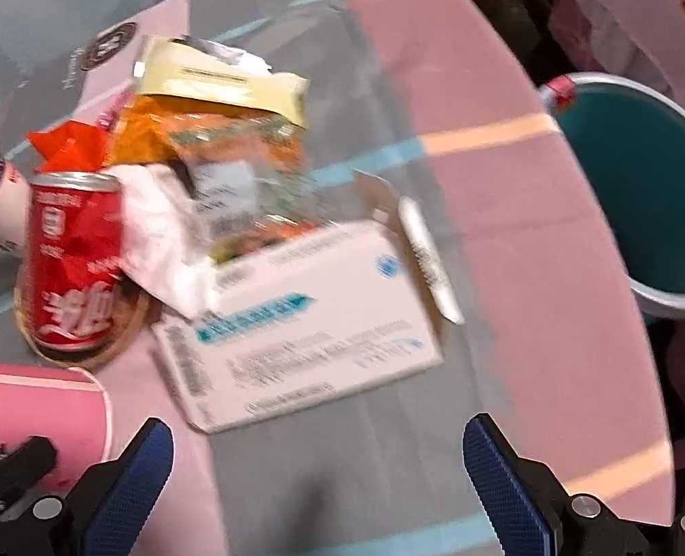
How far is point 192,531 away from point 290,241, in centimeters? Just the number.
16.4
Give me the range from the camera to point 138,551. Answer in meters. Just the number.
0.182
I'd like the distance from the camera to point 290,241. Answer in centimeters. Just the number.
20.5
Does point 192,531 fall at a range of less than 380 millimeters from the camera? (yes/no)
Yes
